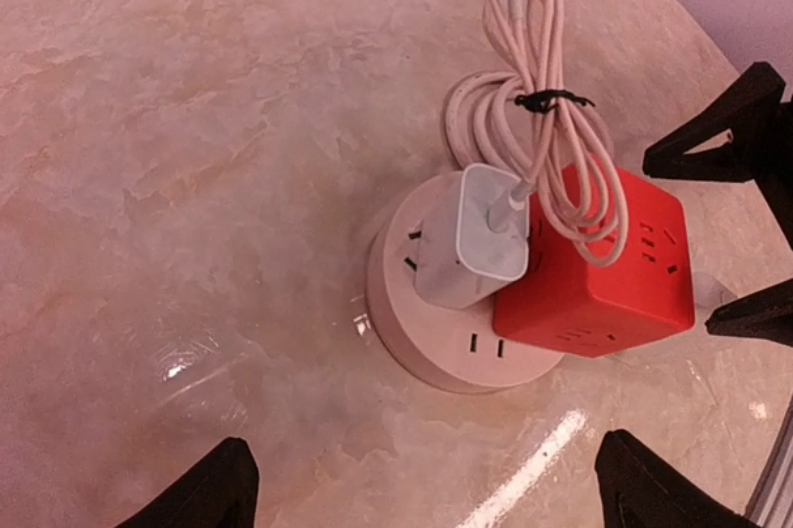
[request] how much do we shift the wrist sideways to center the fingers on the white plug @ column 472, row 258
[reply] Right 0.6 inches.
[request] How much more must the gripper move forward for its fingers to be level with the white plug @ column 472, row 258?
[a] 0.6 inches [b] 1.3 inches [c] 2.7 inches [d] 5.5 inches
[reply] [c] 2.7 inches
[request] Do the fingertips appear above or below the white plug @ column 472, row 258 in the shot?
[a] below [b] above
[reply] [a] below
